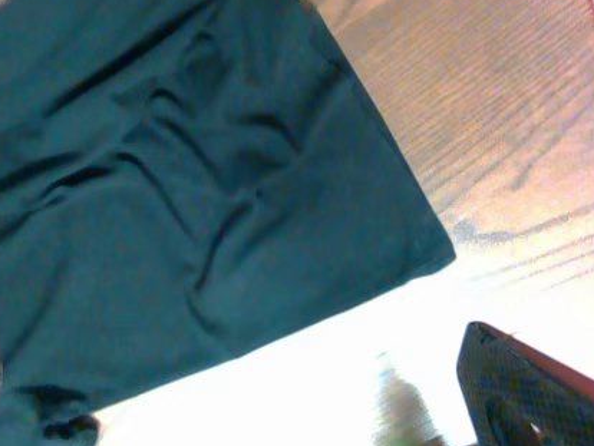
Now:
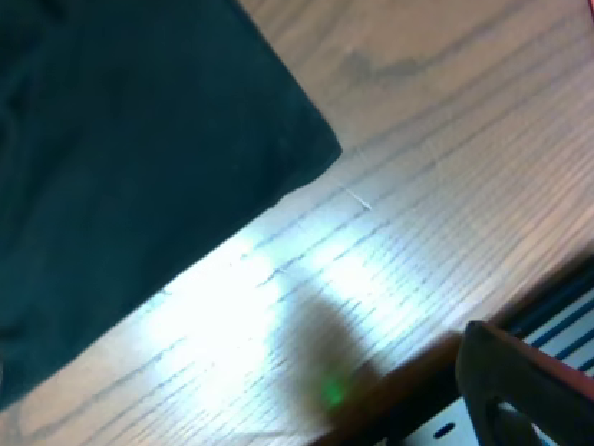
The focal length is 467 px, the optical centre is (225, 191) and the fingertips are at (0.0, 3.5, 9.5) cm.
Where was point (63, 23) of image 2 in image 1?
[299, 155]
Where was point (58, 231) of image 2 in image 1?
[257, 273]
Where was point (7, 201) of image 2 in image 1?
[233, 246]
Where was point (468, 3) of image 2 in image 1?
[550, 202]
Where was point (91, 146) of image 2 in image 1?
[293, 228]
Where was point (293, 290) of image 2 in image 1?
[392, 369]
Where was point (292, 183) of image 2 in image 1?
[419, 272]
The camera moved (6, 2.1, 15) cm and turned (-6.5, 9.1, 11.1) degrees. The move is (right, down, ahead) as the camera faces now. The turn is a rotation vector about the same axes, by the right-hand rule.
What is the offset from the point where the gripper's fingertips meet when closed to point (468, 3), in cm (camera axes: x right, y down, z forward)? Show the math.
In image 1: (550, 202)
Lens distortion: small
With the camera's turn undone = (550, 202) rotated by (6.5, -9.1, -11.1) degrees = (445, 99)
Shift in y = 99 - 3 = 96 px
Pixels from centre = 99 - 191 = -92 px
Depth = (focal length * move down - pixels from centre * move ahead) / shift = (467 * 2.1 - (-92) * 15) / 96 = (980.7 - (-1380)) / 96 = 2360.7 / 96 = 24.6 cm
Right of the camera = (x - centre x) * depth / focal length = (468 - 225) * 24.6 / 467 = 12.8 cm
Down from the camera = (y - centre y) * depth / focal length = (3 - 191) * 24.6 / 467 = -9.9 cm
From the fingertips = (right, down, depth) - fingertips = (12.8, -9.9, 24.6) - (0.0, 3.5, 9.5) = (12.8, -13.4, 15.1) cm
Would the fingertips close on that exact spot? no
